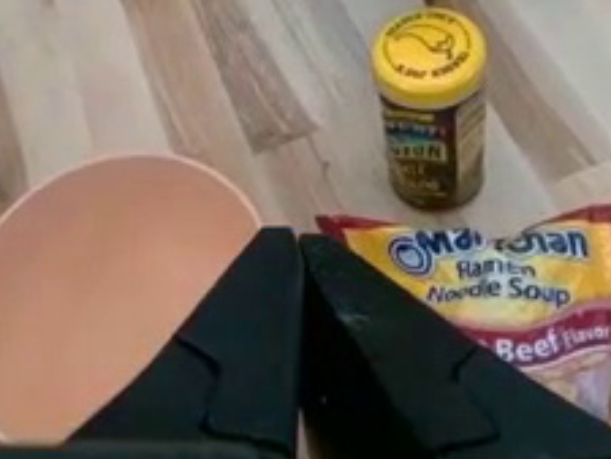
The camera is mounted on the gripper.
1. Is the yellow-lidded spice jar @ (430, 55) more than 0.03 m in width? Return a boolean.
True
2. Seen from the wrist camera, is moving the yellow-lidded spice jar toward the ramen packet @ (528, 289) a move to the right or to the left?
right
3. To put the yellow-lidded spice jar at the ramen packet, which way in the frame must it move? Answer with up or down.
down
